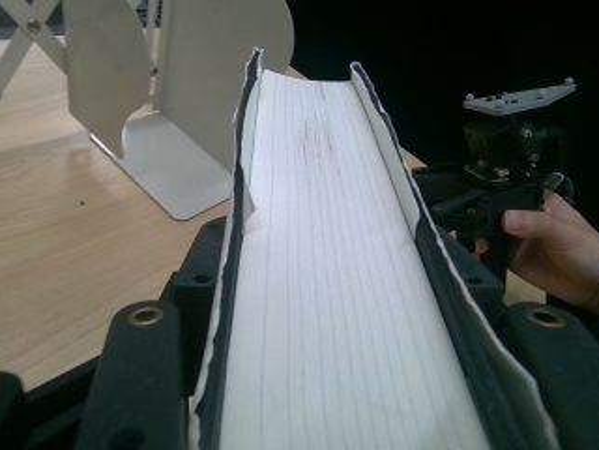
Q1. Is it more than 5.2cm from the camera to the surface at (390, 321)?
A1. yes

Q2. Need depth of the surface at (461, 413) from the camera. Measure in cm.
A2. 6.2

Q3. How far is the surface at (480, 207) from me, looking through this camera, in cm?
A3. 29.2

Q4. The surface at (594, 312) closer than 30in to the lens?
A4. yes

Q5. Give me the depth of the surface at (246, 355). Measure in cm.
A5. 6.7

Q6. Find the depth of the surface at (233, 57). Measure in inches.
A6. 13.0

